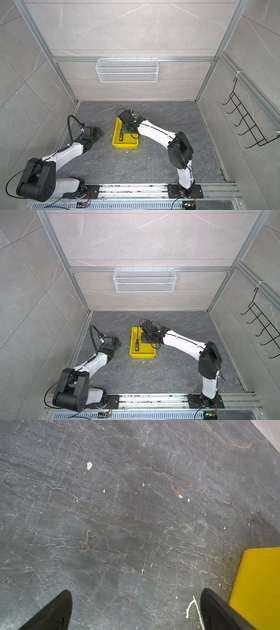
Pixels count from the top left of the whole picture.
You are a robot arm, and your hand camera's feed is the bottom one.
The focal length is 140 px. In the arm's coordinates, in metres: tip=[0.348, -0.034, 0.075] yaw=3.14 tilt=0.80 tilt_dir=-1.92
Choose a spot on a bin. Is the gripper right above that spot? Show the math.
Bin: at (273, 584)
Where the gripper would land: (116, 587)
Error right in the picture ≈ 0.170 m
Error up in the picture ≈ -0.001 m
Picture right, in the arm's axes = (cos(yaw), sin(yaw)) = (cos(3.14), sin(3.14)) = (-1.000, 0.002)
Picture up, in the arm's axes = (-sin(yaw), cos(yaw)) = (-0.002, -1.000)
Move = error right × picture right + error up × picture up = 0.170 × (-1.000, 0.002) + (-0.001) × (-0.002, -1.000) = (-0.170, 0.001) m
Goal = tip + move = (0.348, -0.034) + (-0.170, 0.001) = (0.178, -0.033) m
Distance to move = √((-0.170)² + 0.001²) = 0.170 m
Lined up (within 0.02 m)? 0.170 ≥ 0.02, so no
